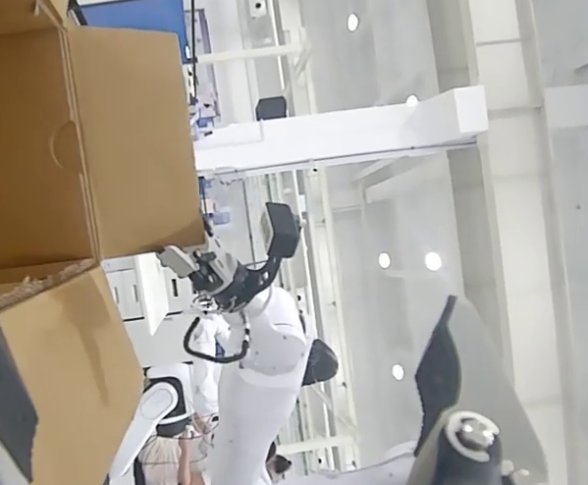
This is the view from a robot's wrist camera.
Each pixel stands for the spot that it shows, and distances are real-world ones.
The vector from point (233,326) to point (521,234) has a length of 5.4 metres.
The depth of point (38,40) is 0.4 metres.
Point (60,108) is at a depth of 0.4 metres.
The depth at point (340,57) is 6.6 metres.
